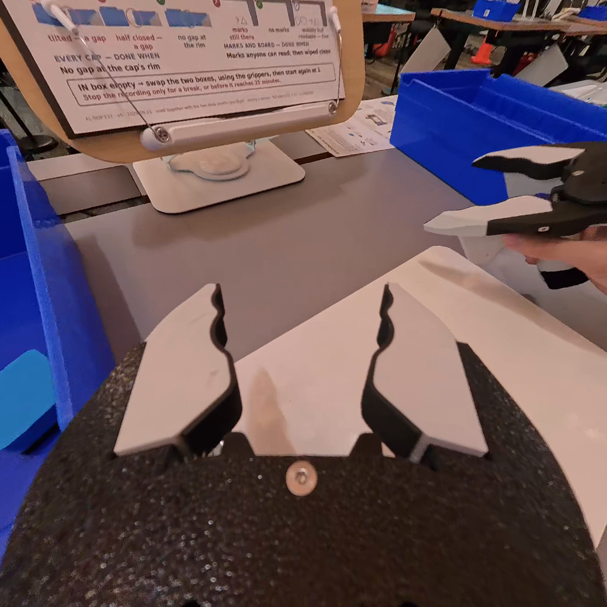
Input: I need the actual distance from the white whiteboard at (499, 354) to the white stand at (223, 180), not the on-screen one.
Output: around 0.398 metres
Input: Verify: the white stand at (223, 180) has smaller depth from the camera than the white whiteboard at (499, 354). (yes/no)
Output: no
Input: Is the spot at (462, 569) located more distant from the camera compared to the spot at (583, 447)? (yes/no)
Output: no
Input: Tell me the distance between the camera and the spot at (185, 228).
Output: around 0.310 metres
